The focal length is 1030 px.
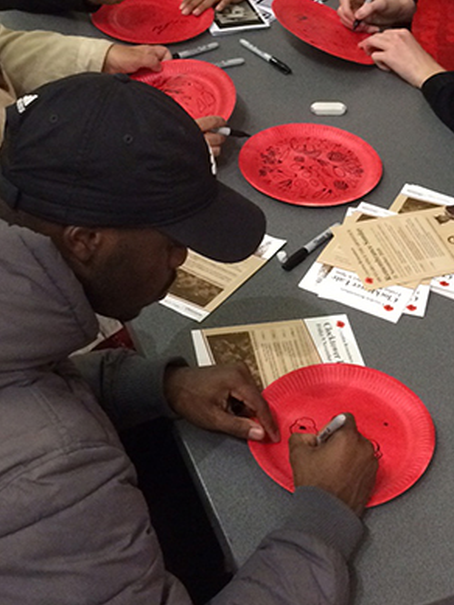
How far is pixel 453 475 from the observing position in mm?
1369

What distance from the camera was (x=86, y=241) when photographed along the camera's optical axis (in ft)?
3.87

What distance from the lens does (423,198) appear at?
182 cm

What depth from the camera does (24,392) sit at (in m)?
1.13

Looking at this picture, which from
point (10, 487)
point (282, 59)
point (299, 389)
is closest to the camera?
point (10, 487)

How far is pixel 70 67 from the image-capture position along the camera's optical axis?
214 centimetres

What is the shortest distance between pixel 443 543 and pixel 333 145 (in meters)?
0.87

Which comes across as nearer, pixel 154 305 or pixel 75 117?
pixel 75 117

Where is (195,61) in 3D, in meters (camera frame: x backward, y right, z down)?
(-2.12, -0.07, -0.50)

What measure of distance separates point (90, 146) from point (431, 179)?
0.90 metres

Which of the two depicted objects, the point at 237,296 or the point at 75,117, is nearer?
the point at 75,117

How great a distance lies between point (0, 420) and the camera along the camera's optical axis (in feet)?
3.60

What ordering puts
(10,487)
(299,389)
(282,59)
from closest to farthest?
(10,487) → (299,389) → (282,59)

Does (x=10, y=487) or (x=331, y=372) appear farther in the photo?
(x=331, y=372)

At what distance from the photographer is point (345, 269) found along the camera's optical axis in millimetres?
1657

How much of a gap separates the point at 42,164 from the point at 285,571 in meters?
0.54

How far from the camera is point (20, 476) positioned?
3.51 feet

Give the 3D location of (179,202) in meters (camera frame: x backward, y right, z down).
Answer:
(-1.20, -0.05, -0.12)

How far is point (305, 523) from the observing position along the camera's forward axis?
49.2 inches

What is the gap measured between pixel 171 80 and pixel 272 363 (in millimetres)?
797

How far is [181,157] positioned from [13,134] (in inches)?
7.7

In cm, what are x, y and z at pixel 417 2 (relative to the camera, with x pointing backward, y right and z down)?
(-237, 45, -72)

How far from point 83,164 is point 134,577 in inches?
17.4
